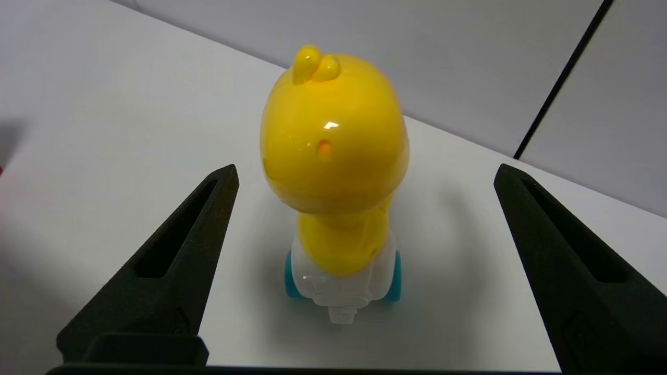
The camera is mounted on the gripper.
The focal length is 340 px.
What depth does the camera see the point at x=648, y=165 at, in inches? About 7.7 inches
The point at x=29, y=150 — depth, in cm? About 26.4 centimeters
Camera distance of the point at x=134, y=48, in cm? About 33.3 centimeters
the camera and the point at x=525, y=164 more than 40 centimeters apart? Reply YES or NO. NO
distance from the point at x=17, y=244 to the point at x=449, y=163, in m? About 0.296 meters
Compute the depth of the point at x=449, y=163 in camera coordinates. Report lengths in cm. About 24.6 centimeters
